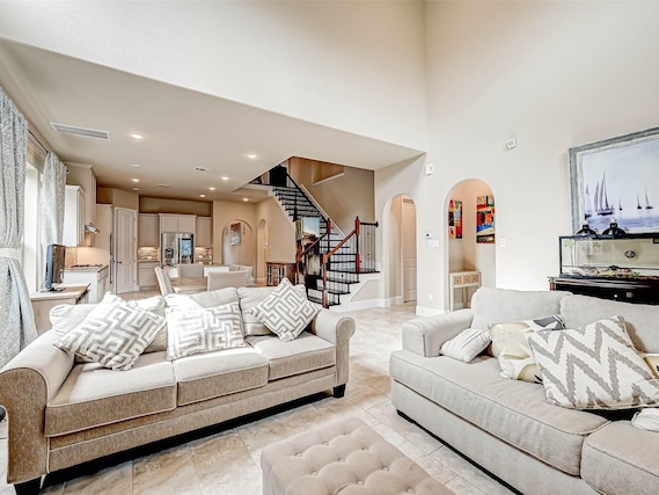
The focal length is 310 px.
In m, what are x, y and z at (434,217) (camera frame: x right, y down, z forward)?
(1.83, -0.53, 5.42)

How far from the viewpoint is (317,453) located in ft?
4.20

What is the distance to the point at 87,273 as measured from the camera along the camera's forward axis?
15.9ft

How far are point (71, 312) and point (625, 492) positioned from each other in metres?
3.08

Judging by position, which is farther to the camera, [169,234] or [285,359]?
[169,234]

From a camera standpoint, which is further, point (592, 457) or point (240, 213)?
point (240, 213)

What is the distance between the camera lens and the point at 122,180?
7233mm

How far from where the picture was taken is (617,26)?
3425 mm

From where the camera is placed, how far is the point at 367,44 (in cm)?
477

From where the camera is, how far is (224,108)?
3.67 m

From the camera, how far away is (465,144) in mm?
4988

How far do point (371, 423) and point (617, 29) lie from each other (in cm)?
480

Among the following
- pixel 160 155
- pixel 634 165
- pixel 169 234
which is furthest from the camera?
pixel 169 234

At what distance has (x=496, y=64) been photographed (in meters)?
4.64

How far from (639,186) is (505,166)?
1508 millimetres

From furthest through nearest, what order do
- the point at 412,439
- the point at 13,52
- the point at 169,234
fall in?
the point at 169,234, the point at 13,52, the point at 412,439

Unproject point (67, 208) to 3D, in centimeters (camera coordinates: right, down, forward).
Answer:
(-441, -66, 523)

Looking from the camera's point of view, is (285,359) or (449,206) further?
(449,206)

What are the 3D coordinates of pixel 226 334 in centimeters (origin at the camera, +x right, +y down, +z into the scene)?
(-79, 66, 238)

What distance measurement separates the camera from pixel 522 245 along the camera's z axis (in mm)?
4302

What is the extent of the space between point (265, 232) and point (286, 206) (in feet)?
8.30

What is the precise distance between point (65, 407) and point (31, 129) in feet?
13.9

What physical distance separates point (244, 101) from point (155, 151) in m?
2.47
